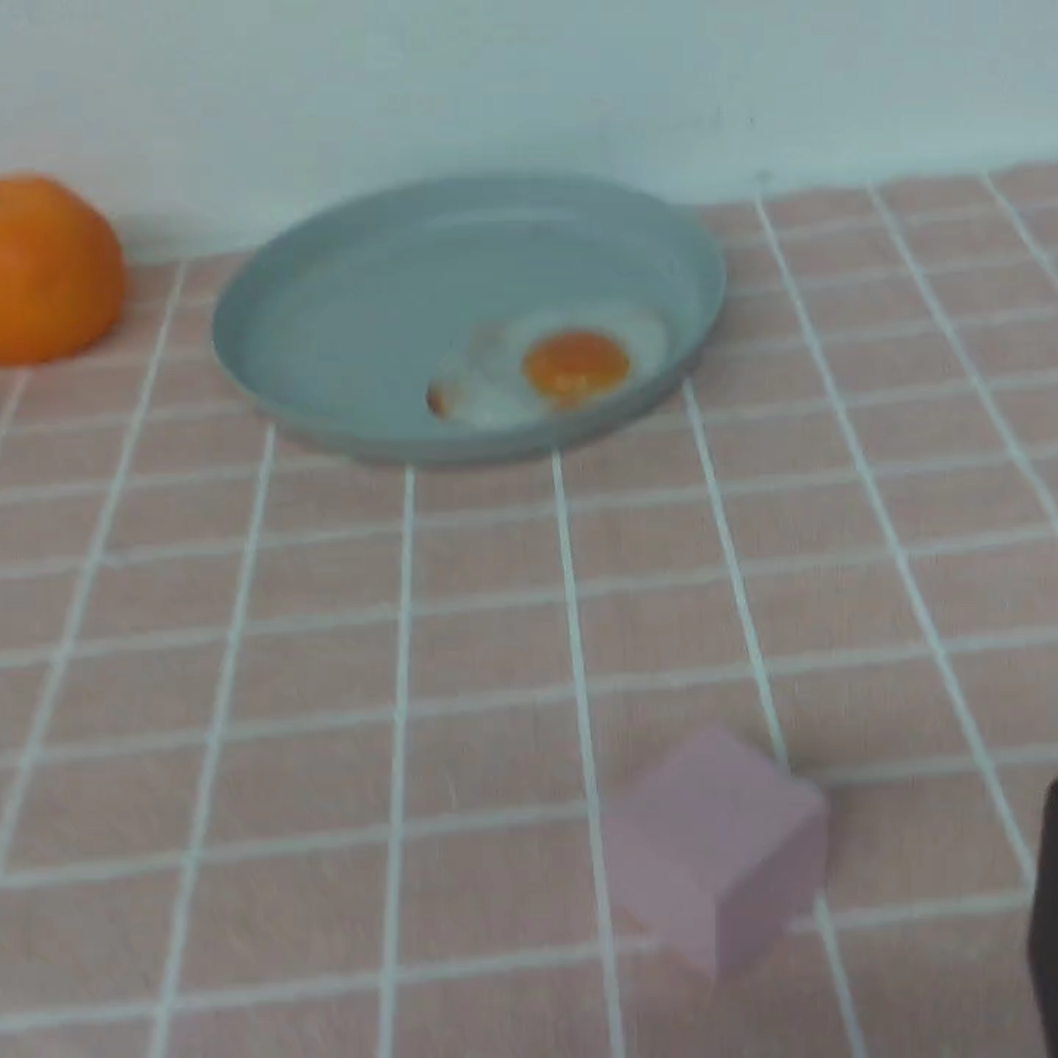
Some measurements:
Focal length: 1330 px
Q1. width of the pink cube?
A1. roughly 45 mm

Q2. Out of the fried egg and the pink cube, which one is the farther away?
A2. the fried egg

